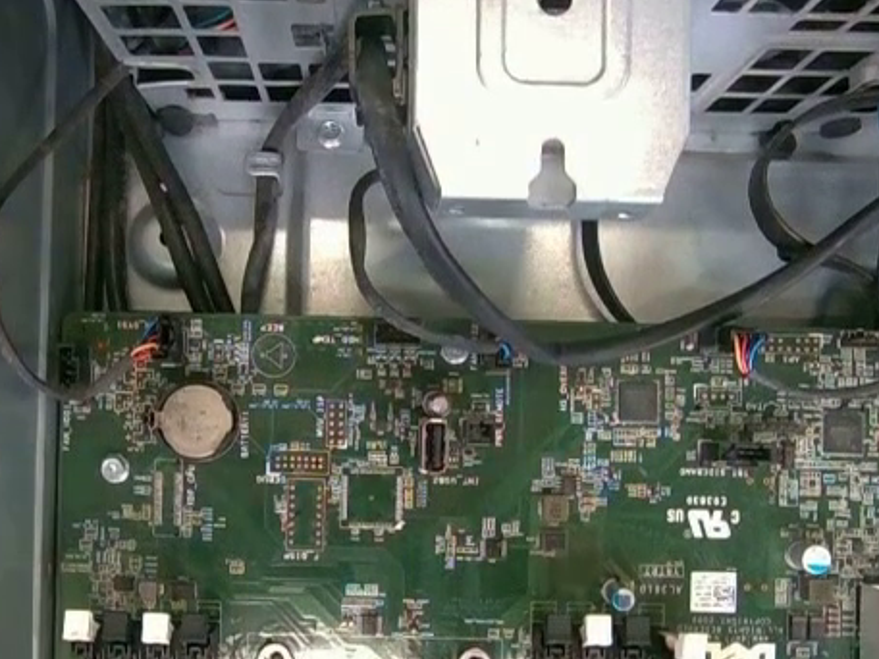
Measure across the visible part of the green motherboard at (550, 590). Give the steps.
Physical size ≈ 22.6 cm
Edge pixels: (56, 575), (861, 601)
Size in the image = √((861 - 56)² + (601 - 575)²) = 805 px
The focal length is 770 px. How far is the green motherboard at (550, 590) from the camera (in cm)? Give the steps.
Depth = focal length × physical size / size in the image = 770 × 22.6 / 805 = 21.6 cm
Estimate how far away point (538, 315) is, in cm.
22.8
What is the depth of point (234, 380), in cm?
21.5
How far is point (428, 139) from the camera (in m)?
0.13
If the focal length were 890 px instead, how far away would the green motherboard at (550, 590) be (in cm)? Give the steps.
Depth = focal length × physical size / size in the image = 890 × 22.6 / 805 = 25.0 cm
